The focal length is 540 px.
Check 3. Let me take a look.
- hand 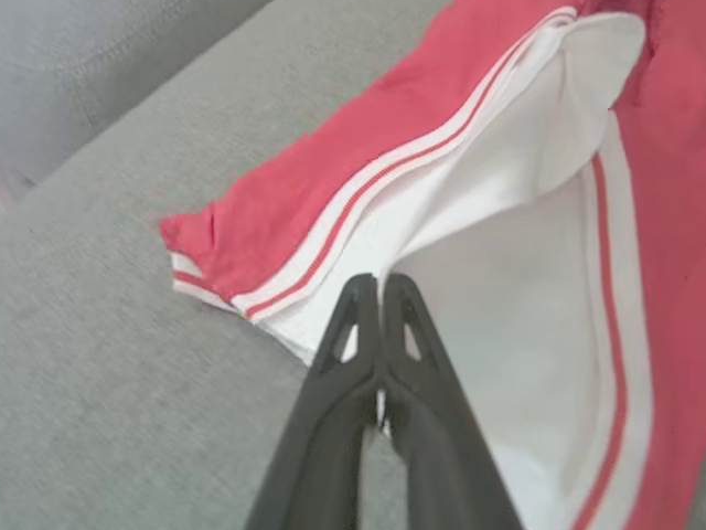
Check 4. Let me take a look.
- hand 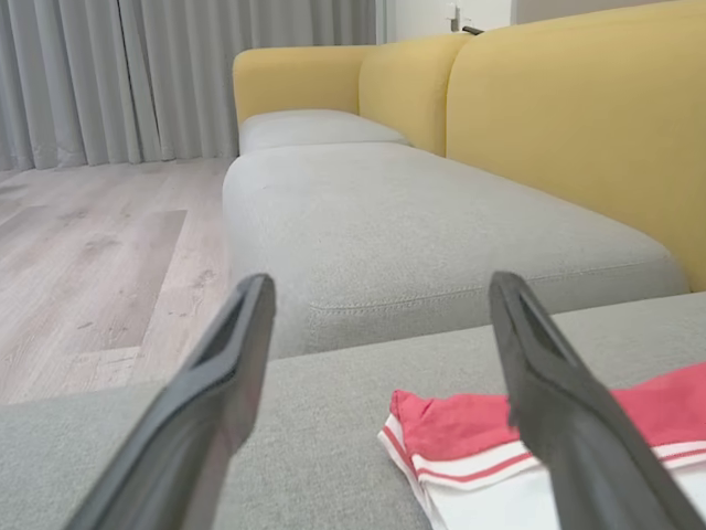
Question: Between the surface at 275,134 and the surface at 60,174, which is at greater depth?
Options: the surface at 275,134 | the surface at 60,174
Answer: the surface at 60,174

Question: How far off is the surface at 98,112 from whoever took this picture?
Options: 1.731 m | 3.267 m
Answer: 3.267 m

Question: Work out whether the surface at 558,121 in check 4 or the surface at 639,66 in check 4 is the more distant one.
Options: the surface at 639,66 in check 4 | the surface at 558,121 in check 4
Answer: the surface at 558,121 in check 4

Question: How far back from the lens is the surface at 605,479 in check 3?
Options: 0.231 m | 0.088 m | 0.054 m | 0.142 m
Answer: 0.142 m

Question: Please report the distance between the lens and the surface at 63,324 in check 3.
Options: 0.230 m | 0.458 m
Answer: 0.230 m

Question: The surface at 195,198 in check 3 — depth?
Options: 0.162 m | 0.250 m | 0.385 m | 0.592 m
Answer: 0.250 m

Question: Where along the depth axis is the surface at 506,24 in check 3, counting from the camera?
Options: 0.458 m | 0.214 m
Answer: 0.214 m

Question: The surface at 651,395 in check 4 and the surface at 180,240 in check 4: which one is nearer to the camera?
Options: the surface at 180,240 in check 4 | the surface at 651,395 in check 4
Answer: the surface at 651,395 in check 4

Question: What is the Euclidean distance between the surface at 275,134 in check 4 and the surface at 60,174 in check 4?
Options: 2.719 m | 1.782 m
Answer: 1.782 m

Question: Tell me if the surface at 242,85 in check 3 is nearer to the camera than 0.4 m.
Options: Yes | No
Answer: Yes

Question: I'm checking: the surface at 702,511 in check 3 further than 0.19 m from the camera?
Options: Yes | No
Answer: No

